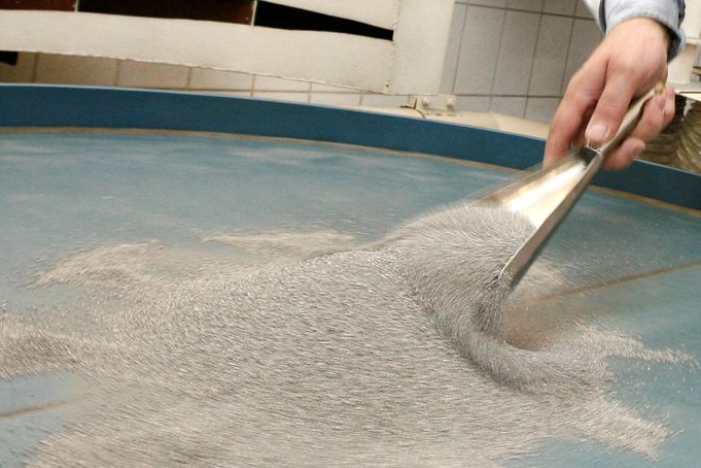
> When you look at this picture and think about how far things are from the camera, which would you say is nearer, the metal scoop at (555, 192) or the ceramic tile at (479, 51)? Return JSON.
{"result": "metal scoop"}
> Tell me which of pixel (371, 411) and the scoop handle at (626, 123) is more distant from the lens. Return JSON.
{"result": "scoop handle at (626, 123)"}
> What's the camera depth reading for pixel (556, 424)? Answer in cm. Return JSON.
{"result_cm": 103.6}
> What's the depth of pixel (294, 305) in this frame? Answer in cm. Return JSON.
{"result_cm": 109.1}
> How far is the scoop handle at (626, 123) from the ceramic tile at (479, 51)? Answer in cm. Return JSON.
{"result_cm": 153.3}
> Guess how far pixel (424, 289) is from the lens. Answer in cm. Return JSON.
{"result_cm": 112.1}
